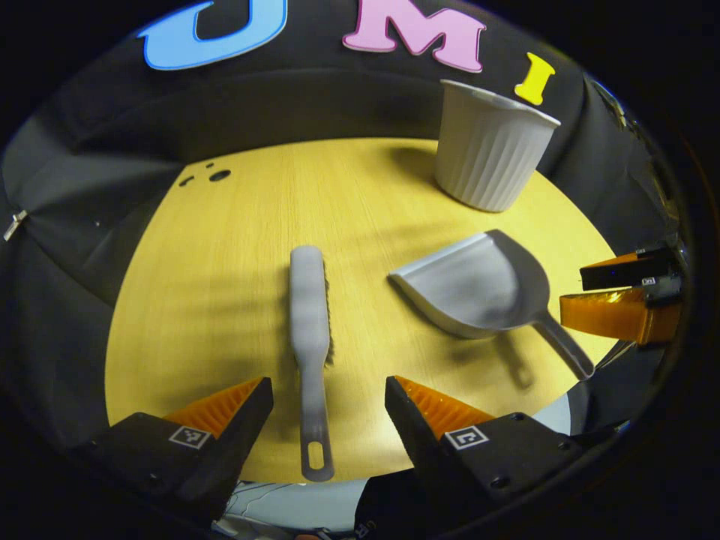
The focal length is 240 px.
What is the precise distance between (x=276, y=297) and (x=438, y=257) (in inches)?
8.81

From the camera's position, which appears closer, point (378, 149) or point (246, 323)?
point (246, 323)

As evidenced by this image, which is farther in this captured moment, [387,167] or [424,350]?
[387,167]

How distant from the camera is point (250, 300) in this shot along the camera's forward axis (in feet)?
0.903

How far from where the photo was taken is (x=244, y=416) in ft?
0.284

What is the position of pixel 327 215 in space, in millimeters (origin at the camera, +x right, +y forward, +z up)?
(-51, 372, 99)

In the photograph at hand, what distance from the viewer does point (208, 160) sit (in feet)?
1.675

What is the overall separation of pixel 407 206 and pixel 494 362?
30.6cm

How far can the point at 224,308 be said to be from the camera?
0.265 m

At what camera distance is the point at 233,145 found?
0.482m

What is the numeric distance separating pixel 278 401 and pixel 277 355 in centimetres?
6.0

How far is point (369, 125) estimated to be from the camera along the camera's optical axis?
52.4 centimetres

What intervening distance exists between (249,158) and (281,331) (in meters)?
0.507

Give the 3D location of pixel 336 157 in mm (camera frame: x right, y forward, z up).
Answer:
(-47, 497, 297)

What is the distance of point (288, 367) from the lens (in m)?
0.230

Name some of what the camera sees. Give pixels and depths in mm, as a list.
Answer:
- dustpan (476, 289): 300 mm
- yellow desktop (225, 247): 323 mm

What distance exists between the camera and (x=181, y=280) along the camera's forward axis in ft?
0.927
